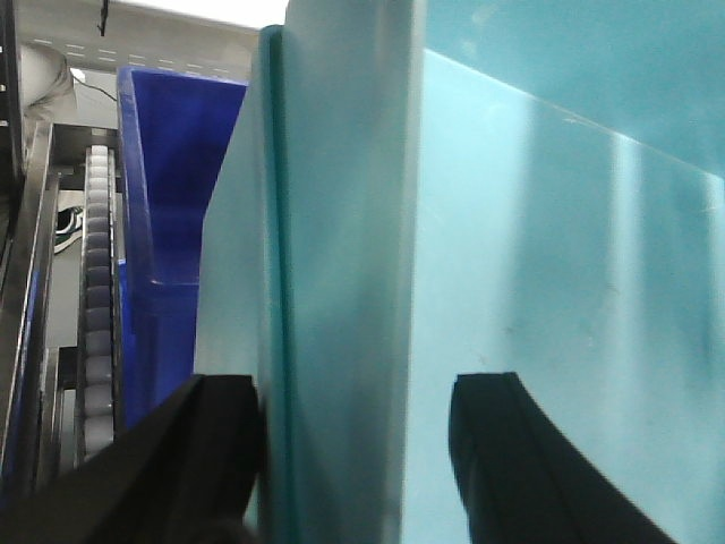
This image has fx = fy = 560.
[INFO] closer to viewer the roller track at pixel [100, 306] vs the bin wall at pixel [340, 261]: the bin wall
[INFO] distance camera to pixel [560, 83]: 0.233 m
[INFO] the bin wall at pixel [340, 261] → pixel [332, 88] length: 0.037 m
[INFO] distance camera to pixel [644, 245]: 0.266 m
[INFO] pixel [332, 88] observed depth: 0.117 m
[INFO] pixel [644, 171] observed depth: 0.274 m
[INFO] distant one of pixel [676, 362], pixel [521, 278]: pixel [676, 362]
